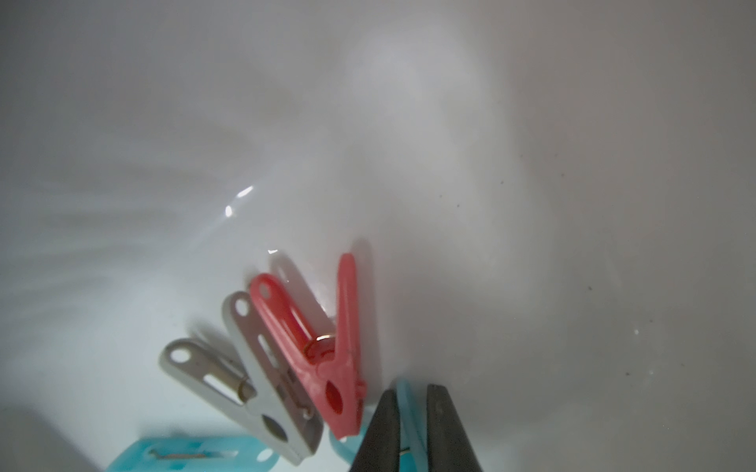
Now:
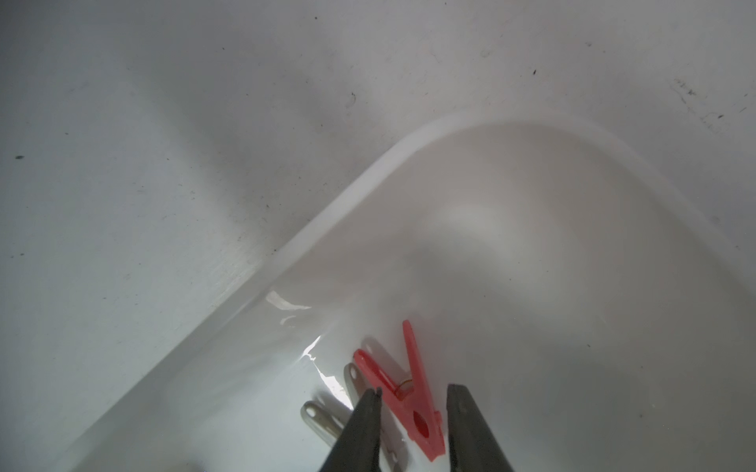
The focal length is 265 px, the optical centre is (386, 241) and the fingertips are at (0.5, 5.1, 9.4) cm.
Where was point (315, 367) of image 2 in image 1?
[195, 290]
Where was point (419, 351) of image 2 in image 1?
[358, 299]
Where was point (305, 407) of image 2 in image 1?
[170, 349]
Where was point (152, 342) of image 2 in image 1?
out of view
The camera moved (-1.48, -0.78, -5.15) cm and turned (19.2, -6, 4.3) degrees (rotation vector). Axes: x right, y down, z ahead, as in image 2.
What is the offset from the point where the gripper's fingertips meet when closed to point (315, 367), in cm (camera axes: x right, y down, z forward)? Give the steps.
Same point in image 1: (195, 290)
Lens distortion: small
Corrected for the turn = (195, 290) rotated by (-19.2, 6, -4.3) degrees = (220, 399)
Parallax in x = 220 − 315 = -95 px
Pixels from centre = 220 − 386 = -166 px
Depth = (focal length × move right − pixels from centre × move ahead) / parallax = (265 × (-1.48) − (-166) × (-5.15)) / (-95) = (-392.2 − 854.9) / (-95) = -1247.1 / (-95) = 13.1 cm
Right of the camera ≈ -3.6 cm
Down from the camera ≈ 5.9 cm
From the fingertips = (right, down, depth) − fingertips = (-3.6, 5.9, 13.1) − (0.5, 5.1, 9.4) = (-4.1, 0.8, 3.7) cm
Between the fingers? no
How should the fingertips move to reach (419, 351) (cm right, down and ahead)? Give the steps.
Same point in image 1: (358, 299)
Lens distortion: small, but non-square pixels can throw off triangulation
Depth ≈ 13.4 cm
Right of the camera ≈ 1.6 cm
Down from the camera ≈ 5.1 cm
From the fingertips = (right, down, depth) − fingertips = (1.6, 5.1, 13.4) − (0.5, 5.1, 9.4) = (1.1, 0.0, 4.0) cm
Between the fingers? no
